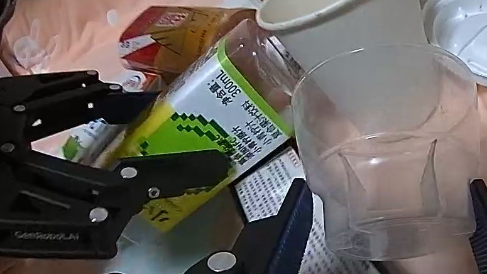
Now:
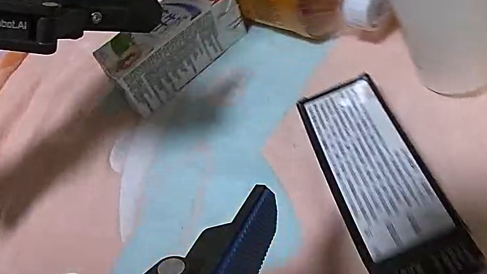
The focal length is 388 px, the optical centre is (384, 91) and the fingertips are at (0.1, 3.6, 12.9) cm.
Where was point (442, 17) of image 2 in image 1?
[344, 64]
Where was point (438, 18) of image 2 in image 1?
[341, 65]
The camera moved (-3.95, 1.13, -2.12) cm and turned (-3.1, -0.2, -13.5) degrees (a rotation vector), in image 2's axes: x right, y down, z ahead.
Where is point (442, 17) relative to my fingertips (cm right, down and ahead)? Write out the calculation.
Match in image 1: (344, 64)
Lens distortion: small
Without the rotation = (344, 64) rotated by (3.1, 0.2, 13.5) degrees = (355, 35)
Disparity in x = 355 − 442 = -87 px
Pixels from centre = 355 − 384 = -29 px
Depth = (focal length × move right − pixels from centre × move ahead) / disparity = (388 × (-3.95) − (-29) × (-2.12)) / (-87) = (-1532.6 − 61.48) / (-87) = -1594.08 / (-87) = 18.3 cm
Right of the camera = (x − centre x) × depth / focal length = (442 − 384) × 18.3 / 388 = 2.7 cm
Down from the camera = (y − centre y) × depth / focal length = (17 − 91) × 18.3 / 388 = -3.5 cm
Offset = (right, down, depth) − fingertips = (2.7, -3.5, 18.3) − (0.1, 3.6, 12.9) = (2.6, -7.1, 5.4) cm
Between the fingers? no
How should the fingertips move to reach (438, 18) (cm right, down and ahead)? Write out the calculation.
Match in image 1: (341, 65)
Lens distortion: small
Without the rotation = (341, 65) rotated by (3.1, 0.2, 13.5) degrees = (352, 35)
Disparity in x = 352 − 438 = -86 px
Pixels from centre = 352 − 384 = -32 px
Depth = (focal length × move right − pixels from centre × move ahead) / disparity = (388 × (-3.95) − (-32) × (-2.12)) / (-86) = (-1532.6 − 67.84) / (-86) = -1600.44 / (-86) = 18.6 cm
Right of the camera = (x − centre x) × depth / focal length = (438 − 384) × 18.6 / 388 = 2.6 cm
Down from the camera = (y − centre y) × depth / focal length = (18 − 91) × 18.6 / 388 = -3.5 cm
Offset = (right, down, depth) − fingertips = (2.6, -3.5, 18.6) − (0.1, 3.6, 12.9) = (2.5, -7.1, 5.7) cm
Between the fingers? no
